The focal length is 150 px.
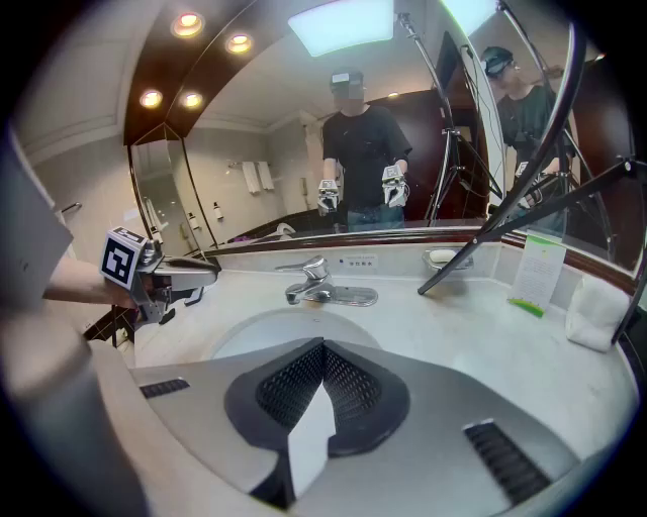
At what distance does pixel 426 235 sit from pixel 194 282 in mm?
467

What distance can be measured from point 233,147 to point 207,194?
2.108 ft

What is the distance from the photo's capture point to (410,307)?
0.294m

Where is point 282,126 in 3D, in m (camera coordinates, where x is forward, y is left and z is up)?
(1.521, 0.536, 1.724)

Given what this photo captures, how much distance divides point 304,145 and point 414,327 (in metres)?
2.086

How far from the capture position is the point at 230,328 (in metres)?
0.363

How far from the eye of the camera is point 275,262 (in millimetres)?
580

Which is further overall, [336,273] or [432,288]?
[336,273]

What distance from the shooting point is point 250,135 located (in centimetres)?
143.5

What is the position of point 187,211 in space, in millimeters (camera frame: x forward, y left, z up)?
(1045, 1219, 450)

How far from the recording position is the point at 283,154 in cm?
169.4

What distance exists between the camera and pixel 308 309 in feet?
1.238

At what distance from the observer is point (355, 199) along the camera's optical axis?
3.168 ft

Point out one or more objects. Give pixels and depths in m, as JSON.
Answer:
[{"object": "faucet", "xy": [317, 285], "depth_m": 0.346}]

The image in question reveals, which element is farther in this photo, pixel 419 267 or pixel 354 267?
pixel 354 267

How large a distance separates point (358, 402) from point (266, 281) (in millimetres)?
567

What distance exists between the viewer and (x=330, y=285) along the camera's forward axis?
1.245 feet

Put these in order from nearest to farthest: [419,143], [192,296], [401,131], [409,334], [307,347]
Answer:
[307,347], [409,334], [192,296], [401,131], [419,143]
